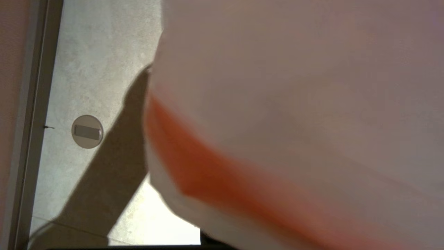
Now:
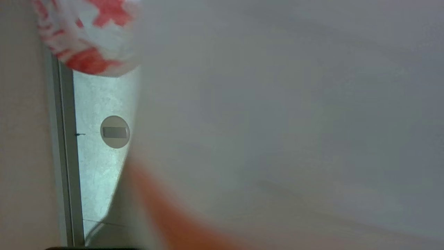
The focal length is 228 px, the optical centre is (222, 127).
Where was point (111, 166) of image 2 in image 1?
[76, 165]
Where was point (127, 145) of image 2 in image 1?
[97, 146]
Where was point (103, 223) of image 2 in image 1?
[53, 223]
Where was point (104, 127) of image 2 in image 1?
[76, 125]
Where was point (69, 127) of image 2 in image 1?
[39, 118]
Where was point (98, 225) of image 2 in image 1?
[47, 224]
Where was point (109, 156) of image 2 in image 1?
[76, 154]
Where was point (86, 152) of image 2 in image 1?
[51, 147]
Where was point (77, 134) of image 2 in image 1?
[46, 126]
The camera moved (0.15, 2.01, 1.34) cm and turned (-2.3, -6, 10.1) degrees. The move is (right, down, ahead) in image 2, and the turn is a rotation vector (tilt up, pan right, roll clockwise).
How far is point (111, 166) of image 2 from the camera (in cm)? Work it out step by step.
Same point in image 1: (76, 165)
Lens distortion: small
With the camera's turn undone = (76, 165) rotated by (2.3, 6, -10.1) degrees = (116, 175)
Disparity in y = 175 − 166 = 9 px, too small to triangulate
Depth ≈ 41.7 cm
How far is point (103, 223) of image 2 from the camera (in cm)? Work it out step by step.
Same point in image 1: (53, 223)
Lens distortion: small
With the camera's turn undone = (53, 223) rotated by (2.3, 6, -10.1) degrees = (106, 231)
Disparity in y = 231 − 223 = 8 px, too small to triangulate
Depth ≈ 43.5 cm
